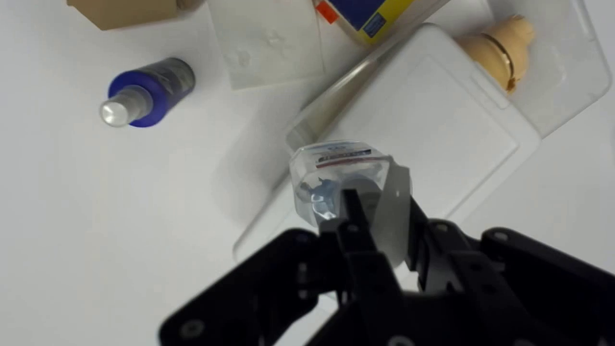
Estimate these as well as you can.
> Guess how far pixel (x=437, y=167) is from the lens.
38.8 centimetres.
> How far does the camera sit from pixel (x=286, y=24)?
43.2 centimetres.
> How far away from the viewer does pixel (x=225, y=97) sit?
45.8 centimetres.
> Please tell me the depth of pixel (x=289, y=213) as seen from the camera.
36.9 centimetres.
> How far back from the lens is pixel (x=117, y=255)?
53.3 centimetres.
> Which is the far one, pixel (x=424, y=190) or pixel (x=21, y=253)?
Pixel (x=21, y=253).
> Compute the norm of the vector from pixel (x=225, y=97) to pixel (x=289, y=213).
18.9 centimetres.
